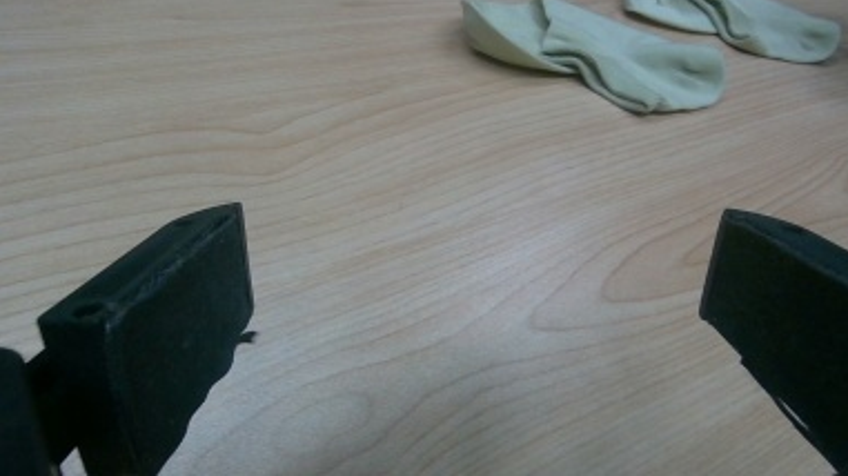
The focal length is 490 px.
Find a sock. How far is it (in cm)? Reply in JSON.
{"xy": [655, 76], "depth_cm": 26.2}
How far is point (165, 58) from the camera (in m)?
0.228
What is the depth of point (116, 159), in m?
0.179
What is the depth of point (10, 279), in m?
0.140
